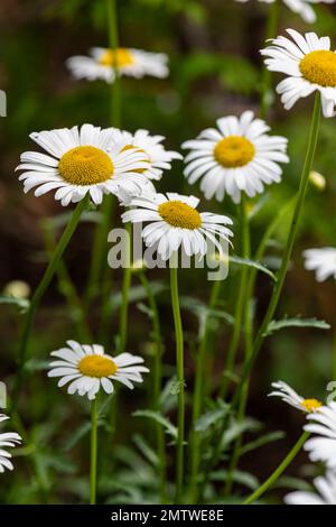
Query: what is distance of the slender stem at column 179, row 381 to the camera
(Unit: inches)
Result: It's 16.5 in away.
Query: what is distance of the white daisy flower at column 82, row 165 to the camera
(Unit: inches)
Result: It's 16.2 in away.
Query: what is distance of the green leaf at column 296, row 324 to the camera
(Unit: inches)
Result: It's 17.3 in away.
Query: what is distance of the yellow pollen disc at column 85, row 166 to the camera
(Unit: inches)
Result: It's 16.2 in away.
